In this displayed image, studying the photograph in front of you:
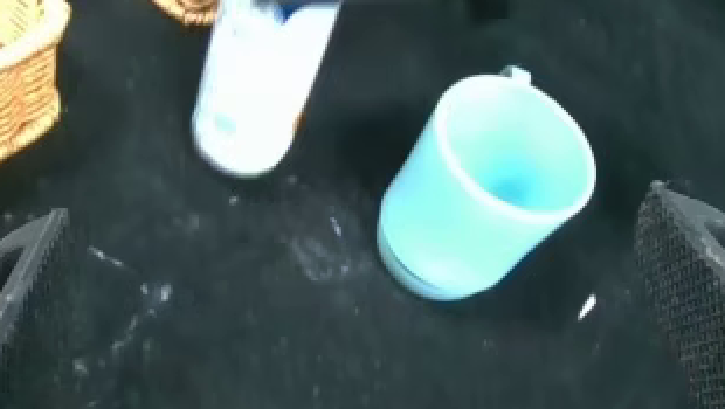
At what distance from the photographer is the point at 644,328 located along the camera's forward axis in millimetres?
438

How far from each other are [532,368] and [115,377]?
20.9cm

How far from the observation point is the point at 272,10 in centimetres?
30.0

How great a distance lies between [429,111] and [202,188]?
16.2cm

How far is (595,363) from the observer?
0.41 meters

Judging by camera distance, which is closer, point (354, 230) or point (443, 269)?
point (443, 269)

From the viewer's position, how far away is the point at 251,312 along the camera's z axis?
0.36 m

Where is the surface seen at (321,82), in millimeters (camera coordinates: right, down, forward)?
(-26, -73, 461)

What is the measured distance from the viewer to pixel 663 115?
557mm

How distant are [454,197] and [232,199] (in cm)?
12.0

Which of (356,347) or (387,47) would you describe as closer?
(356,347)

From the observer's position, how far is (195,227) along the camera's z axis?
371 mm

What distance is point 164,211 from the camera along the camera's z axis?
37.0cm

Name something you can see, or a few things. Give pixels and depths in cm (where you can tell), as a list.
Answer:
- bottle (260, 54): 32.1 cm
- light blue cup (485, 183)

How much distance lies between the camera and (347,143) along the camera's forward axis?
44.0cm

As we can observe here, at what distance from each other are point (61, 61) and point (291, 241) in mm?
158

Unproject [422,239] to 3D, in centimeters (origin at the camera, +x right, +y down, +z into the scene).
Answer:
(2.8, 1.7, 36.8)

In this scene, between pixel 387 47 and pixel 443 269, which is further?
pixel 387 47
